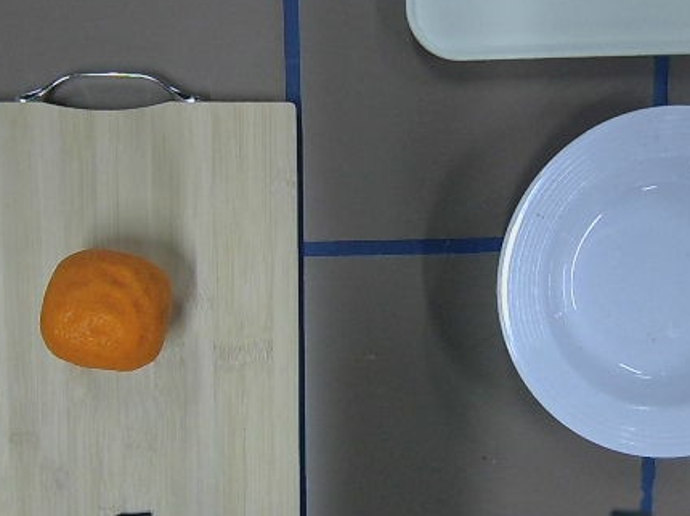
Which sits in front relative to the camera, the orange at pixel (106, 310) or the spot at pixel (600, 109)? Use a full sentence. Between the orange at pixel (106, 310) and the spot at pixel (600, 109), the one that comes first in depth is the orange at pixel (106, 310).
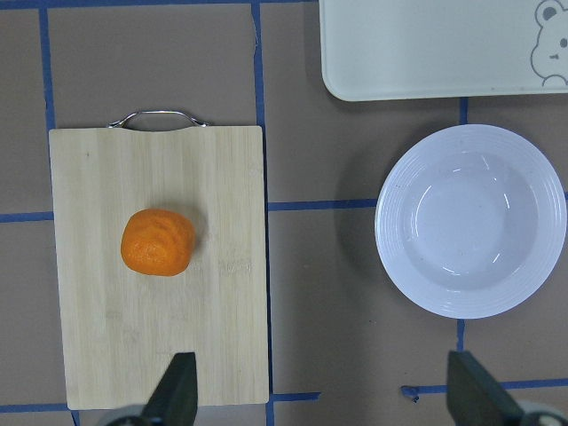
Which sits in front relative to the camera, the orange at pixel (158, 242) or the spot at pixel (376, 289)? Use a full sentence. Between the orange at pixel (158, 242) and the spot at pixel (376, 289), the one that comes first in depth is the orange at pixel (158, 242).
